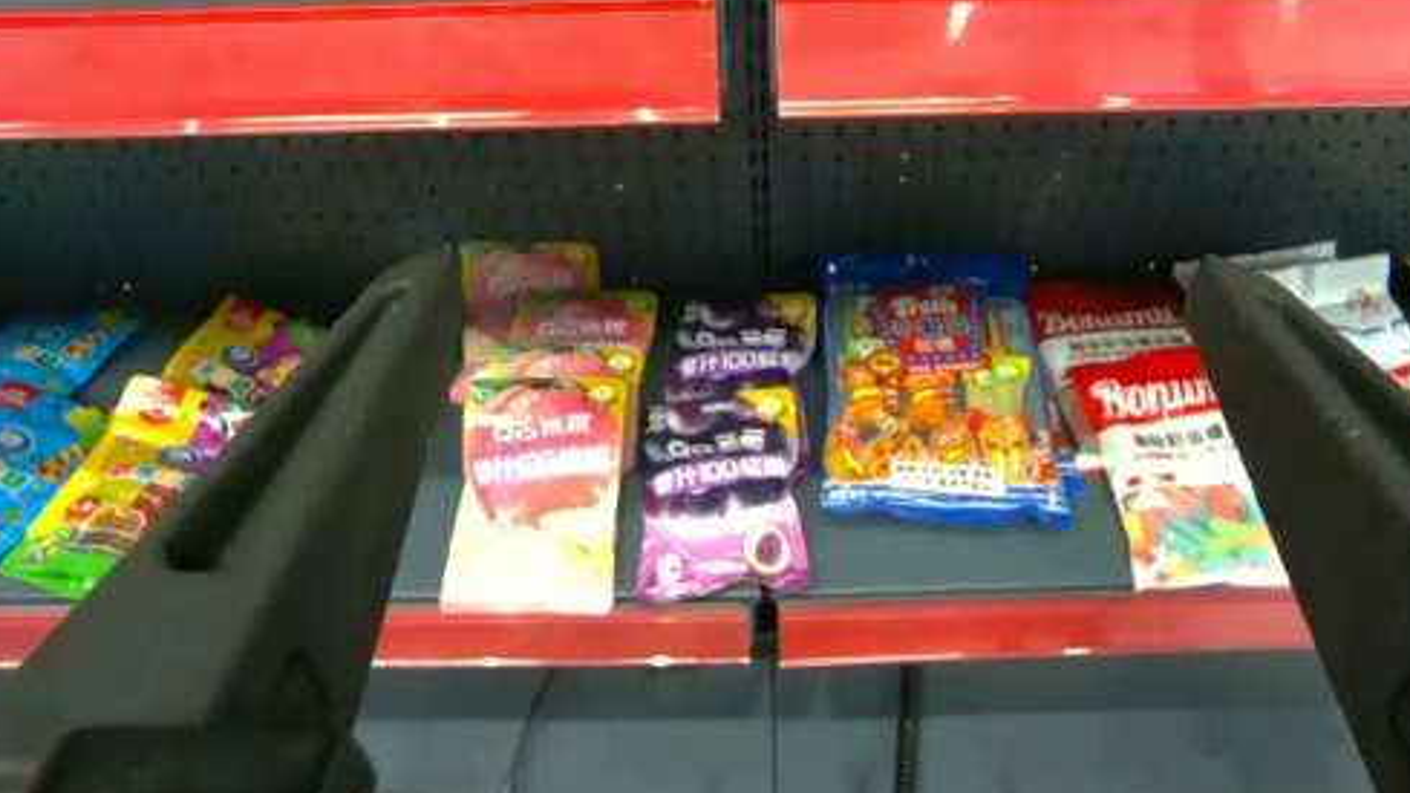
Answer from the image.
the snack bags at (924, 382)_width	156 mm
